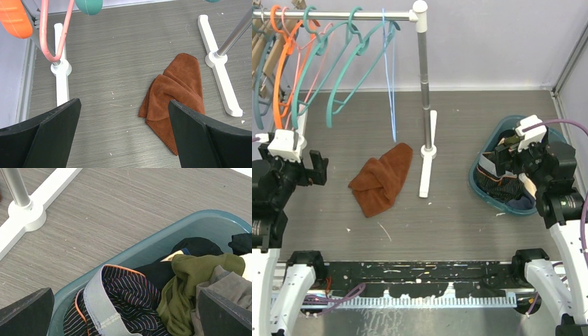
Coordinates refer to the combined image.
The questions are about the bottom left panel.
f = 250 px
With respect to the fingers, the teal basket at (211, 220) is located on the right.
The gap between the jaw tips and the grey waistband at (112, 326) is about 14.0cm.
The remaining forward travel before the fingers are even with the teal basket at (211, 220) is 22.8cm.
